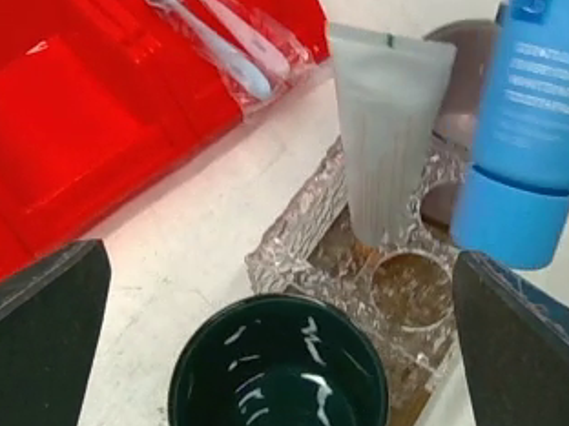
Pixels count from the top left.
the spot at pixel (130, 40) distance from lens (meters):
0.428
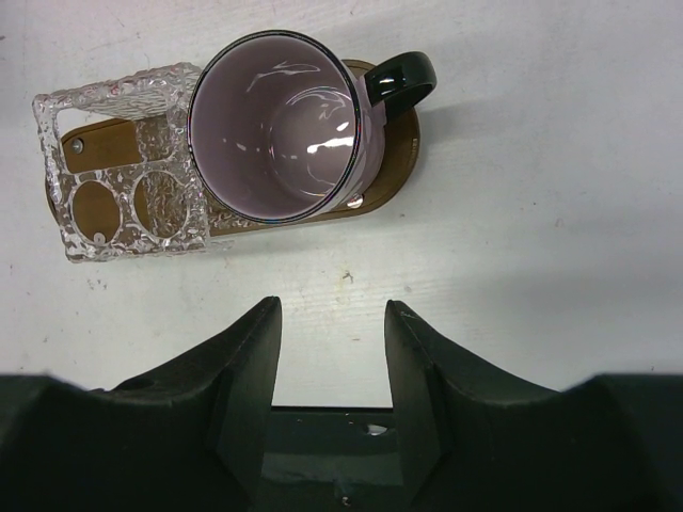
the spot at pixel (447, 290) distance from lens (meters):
0.296
